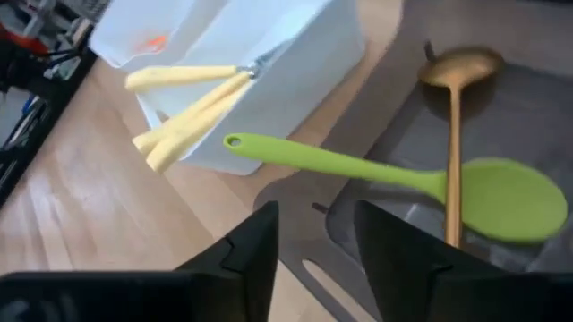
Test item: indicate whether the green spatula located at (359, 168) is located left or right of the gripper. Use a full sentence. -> To line up with the green spatula located at (359, 168), the gripper must shift right.
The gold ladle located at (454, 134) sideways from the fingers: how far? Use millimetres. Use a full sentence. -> To be in line with the gold ladle located at (454, 134), the fingertips should slide 93 millimetres right.
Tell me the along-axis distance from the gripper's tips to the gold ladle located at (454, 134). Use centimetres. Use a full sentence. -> The along-axis distance from the fingertips to the gold ladle located at (454, 134) works out to 7.8 centimetres.
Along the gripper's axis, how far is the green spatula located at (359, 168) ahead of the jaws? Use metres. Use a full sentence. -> Measured along the approach axis, the fingertips are short of the green spatula located at (359, 168) by 0.070 metres.
